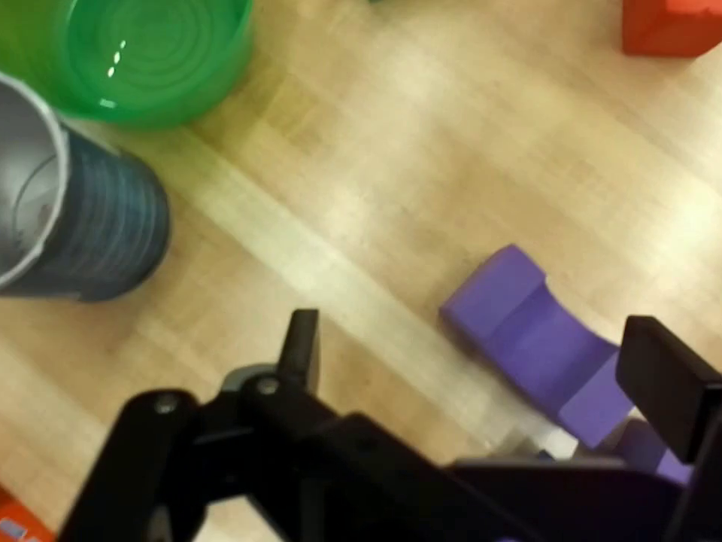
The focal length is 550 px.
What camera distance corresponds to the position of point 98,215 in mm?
198

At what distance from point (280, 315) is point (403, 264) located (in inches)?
2.43

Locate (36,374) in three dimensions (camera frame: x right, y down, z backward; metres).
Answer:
(-0.150, 0.048, -0.258)

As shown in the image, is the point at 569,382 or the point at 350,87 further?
the point at 350,87

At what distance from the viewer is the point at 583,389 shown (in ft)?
0.684

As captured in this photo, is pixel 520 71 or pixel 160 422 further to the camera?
pixel 520 71

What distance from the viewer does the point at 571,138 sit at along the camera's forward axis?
0.833 feet

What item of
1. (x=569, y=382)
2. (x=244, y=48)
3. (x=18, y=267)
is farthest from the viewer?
(x=244, y=48)

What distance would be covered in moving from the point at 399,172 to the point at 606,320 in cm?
11.6

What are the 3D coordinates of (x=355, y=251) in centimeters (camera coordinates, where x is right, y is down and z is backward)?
(-0.3, -0.9, -25.6)

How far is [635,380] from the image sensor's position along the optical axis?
0.151 m

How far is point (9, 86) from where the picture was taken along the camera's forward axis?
6.97 inches

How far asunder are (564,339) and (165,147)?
20.1 cm

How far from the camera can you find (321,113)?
262 millimetres

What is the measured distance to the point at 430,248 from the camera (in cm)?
25.4

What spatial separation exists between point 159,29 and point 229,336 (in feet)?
0.495

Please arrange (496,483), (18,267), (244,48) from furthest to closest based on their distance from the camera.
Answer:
(244,48) > (18,267) > (496,483)

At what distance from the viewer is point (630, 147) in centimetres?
25.2

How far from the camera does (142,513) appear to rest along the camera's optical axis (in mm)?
80

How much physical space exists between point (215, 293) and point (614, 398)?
0.576 feet

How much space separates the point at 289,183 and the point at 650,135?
0.169 metres

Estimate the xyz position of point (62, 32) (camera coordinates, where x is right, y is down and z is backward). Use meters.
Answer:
(-0.142, -0.114, -0.266)

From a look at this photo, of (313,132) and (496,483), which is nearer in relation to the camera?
(496,483)
